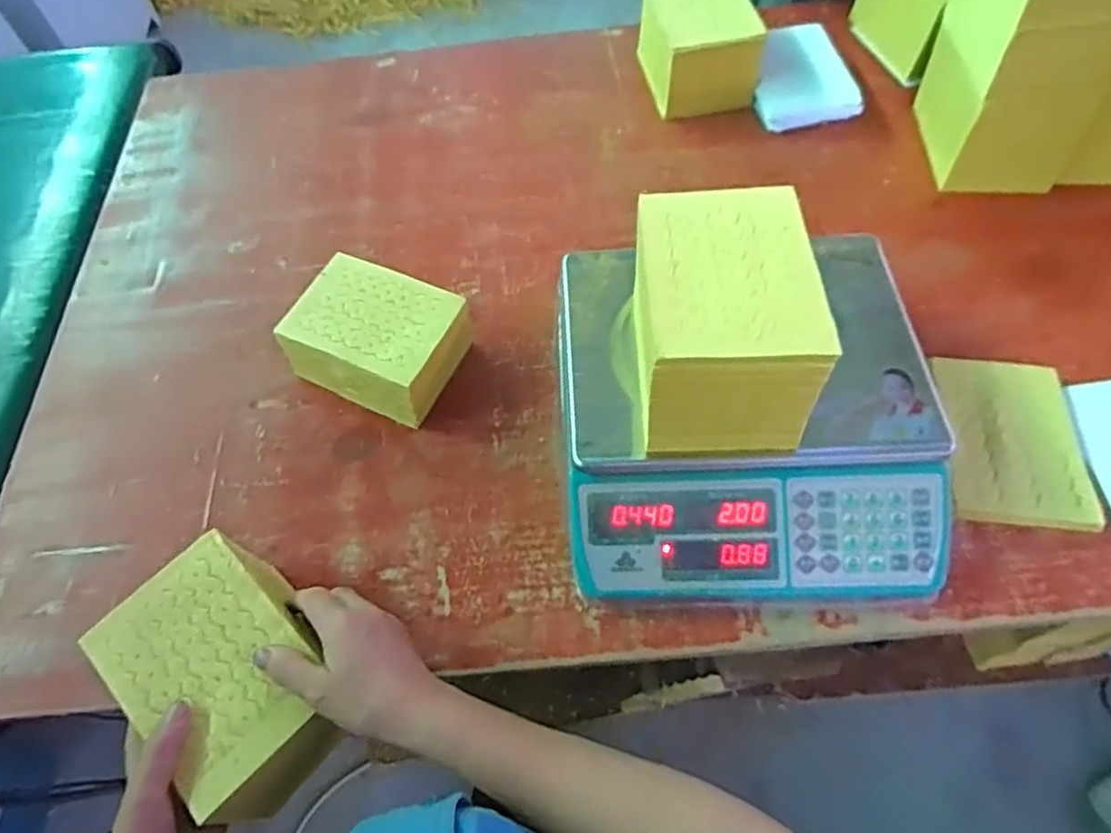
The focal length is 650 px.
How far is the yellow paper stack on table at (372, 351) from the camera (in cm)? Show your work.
Edge pixels: (299, 297), (454, 372)
True size ≈ 17.8 cm
Size in the image = √((454 − 299)² + (372 − 297)²) = 172 px
Depth = focal length × true size ÷ size in the image = 650 × 17.8 ÷ 172 = 67.3 cm
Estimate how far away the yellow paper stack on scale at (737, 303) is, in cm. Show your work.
Edge pixels: (737, 188), (737, 454)
True size ≈ 20.8 cm
Size in the image = 454 − 188 = 266 px
Depth = focal length × true size ÷ size in the image = 650 × 20.8 ÷ 266 = 50.8 cm
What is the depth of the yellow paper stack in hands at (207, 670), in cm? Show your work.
Edge pixels: (150, 577), (294, 794)
True size ≈ 19.7 cm
Size in the image = √((294 − 150)² + (794 − 577)²) = 260 px
Depth = focal length × true size ÷ size in the image = 650 × 19.7 ÷ 260 = 49.2 cm
